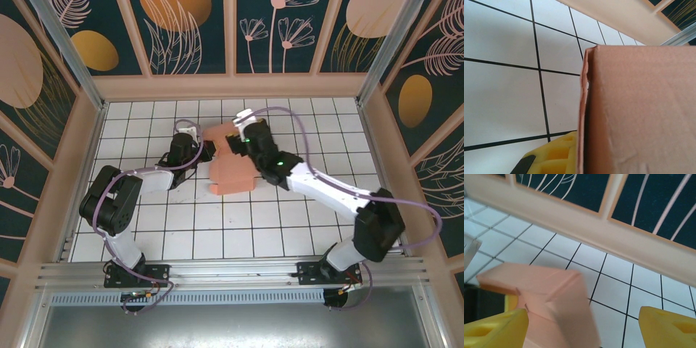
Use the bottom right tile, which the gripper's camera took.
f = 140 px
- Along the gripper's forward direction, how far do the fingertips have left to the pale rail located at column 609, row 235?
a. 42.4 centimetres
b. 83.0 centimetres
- a
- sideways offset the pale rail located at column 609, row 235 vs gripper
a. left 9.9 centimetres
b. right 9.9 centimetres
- b
